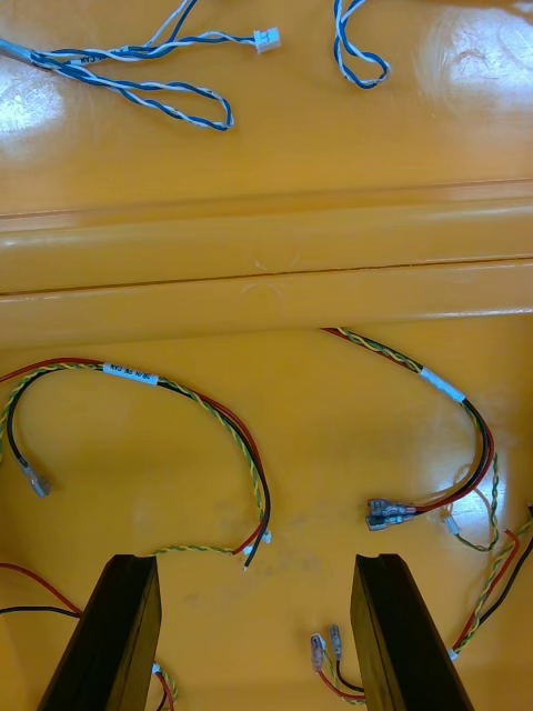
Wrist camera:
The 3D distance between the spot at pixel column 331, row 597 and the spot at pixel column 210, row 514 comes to 8 cm.
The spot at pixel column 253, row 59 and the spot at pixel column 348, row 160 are 5 cm apart.
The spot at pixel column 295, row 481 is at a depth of 21 cm.
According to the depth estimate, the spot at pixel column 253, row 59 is 15 cm from the camera.
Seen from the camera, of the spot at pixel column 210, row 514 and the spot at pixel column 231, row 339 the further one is the spot at pixel column 210, row 514.
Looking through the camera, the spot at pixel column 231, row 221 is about 11 cm away.
